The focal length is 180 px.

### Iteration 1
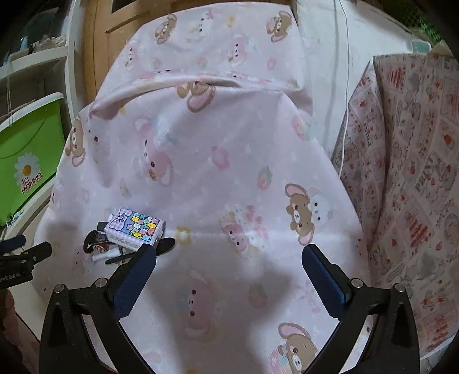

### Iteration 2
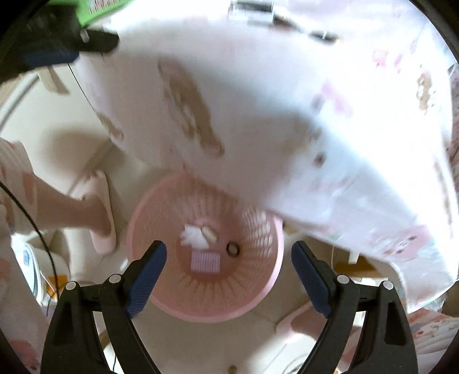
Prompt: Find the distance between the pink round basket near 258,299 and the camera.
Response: 0.213 m

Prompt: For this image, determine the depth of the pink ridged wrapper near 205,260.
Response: 0.413 m

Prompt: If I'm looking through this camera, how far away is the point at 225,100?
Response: 0.095 m

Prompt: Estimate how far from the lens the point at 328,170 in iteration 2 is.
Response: 0.089 m

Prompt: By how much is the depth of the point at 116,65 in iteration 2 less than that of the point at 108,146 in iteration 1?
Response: 0.096 m

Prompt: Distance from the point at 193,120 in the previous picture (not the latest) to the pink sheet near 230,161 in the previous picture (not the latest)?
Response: 0.059 m

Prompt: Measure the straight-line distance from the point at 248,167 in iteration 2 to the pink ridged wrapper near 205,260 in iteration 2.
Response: 0.337 m

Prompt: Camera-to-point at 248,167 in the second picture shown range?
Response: 0.142 m

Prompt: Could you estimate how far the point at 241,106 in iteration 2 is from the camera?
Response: 0.093 m

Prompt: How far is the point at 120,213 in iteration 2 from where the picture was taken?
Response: 0.456 m

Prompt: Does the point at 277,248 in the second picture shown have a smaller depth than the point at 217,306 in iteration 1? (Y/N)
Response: N

